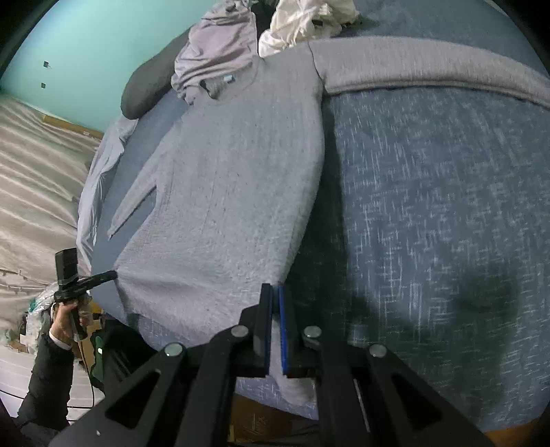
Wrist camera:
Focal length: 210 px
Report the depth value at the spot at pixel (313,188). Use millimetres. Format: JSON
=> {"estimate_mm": 208}
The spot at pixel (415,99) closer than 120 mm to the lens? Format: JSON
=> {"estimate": false}
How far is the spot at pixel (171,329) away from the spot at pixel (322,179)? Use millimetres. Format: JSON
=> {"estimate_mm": 305}
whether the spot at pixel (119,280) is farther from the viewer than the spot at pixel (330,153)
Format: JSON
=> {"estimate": true}
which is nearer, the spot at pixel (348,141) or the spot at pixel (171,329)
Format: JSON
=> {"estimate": "spot at pixel (348,141)"}
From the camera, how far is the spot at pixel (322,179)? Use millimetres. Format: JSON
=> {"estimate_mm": 225}
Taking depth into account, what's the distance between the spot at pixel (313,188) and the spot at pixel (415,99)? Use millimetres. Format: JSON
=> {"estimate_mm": 184}
